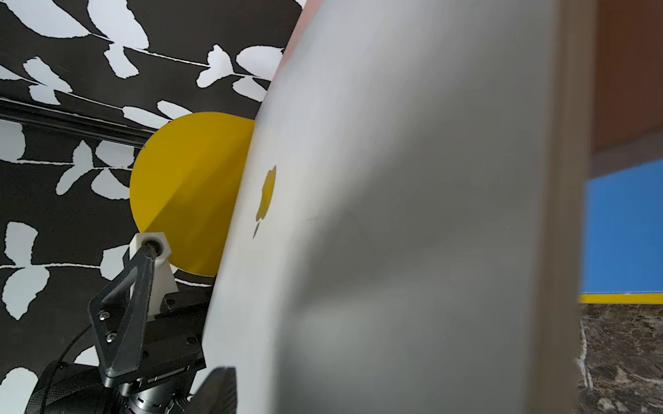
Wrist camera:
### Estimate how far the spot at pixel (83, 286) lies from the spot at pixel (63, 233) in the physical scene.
around 10.8 cm

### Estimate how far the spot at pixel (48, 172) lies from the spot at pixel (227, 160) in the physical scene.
around 49.5 cm

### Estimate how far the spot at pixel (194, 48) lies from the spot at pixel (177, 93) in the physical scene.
around 13.6 cm

